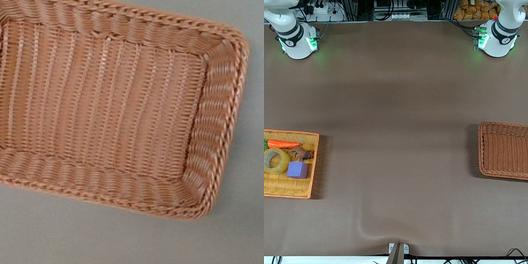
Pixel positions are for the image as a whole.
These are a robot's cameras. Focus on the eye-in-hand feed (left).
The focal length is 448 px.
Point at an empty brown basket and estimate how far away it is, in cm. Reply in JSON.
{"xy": [99, 4], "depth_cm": 52.9}
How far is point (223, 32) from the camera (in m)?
0.528
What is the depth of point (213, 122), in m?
0.567
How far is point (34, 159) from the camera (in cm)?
61.3
